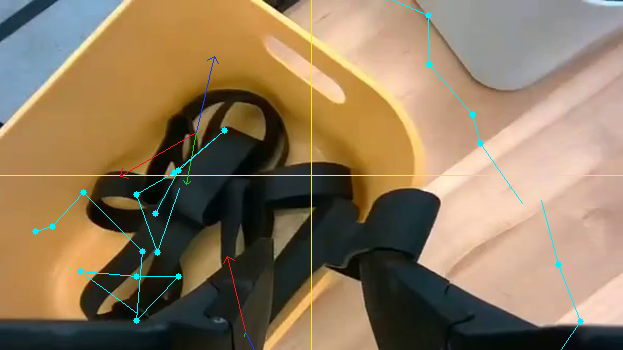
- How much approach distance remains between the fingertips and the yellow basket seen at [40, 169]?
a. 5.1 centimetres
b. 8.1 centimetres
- a
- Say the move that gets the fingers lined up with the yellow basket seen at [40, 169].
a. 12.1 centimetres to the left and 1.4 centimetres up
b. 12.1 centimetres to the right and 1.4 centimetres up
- a
